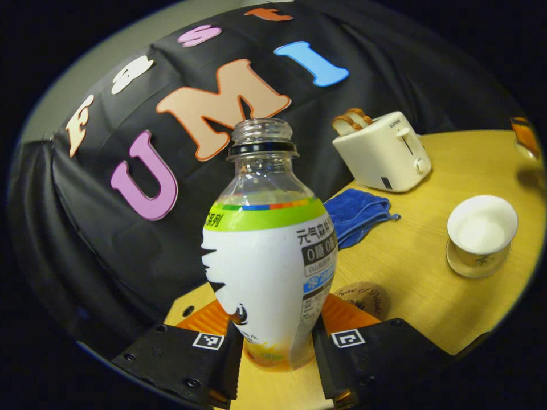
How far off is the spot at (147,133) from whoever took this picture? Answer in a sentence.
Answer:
In this image, the depth of the spot at (147,133) is roughly 48.6 cm.
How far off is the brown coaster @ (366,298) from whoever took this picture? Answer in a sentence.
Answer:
In this image, the depth of the brown coaster @ (366,298) is roughly 17.6 cm.
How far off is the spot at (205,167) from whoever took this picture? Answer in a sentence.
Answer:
In this image, the depth of the spot at (205,167) is roughly 55.8 cm.
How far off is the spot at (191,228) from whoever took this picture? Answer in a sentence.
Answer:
In this image, the depth of the spot at (191,228) is roughly 61.7 cm.
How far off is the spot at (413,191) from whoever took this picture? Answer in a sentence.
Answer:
In this image, the depth of the spot at (413,191) is roughly 31.1 cm.
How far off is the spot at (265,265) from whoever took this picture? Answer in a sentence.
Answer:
In this image, the depth of the spot at (265,265) is roughly 6.3 cm.
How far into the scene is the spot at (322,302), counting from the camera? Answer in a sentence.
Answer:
The spot at (322,302) has a depth from the camera of 7.7 cm.
